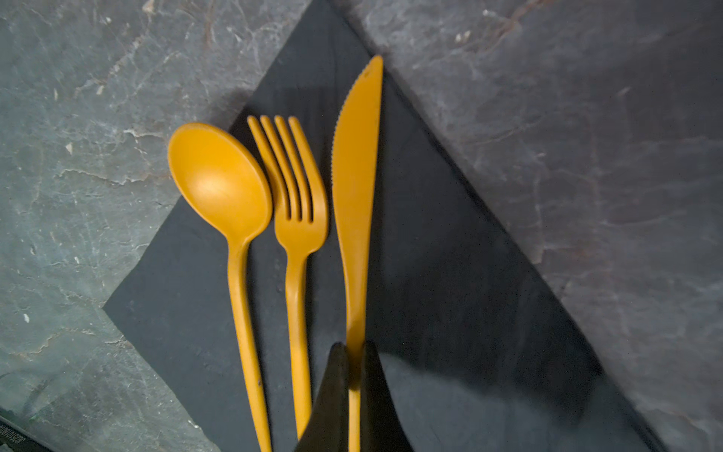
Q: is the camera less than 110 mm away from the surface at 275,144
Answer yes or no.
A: Yes.
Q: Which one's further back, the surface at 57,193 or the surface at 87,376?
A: I'd go with the surface at 87,376.
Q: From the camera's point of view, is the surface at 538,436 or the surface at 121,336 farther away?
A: The surface at 121,336, it's more distant.
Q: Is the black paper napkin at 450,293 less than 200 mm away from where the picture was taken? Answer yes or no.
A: Yes.
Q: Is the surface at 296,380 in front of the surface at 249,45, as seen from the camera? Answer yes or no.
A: No.
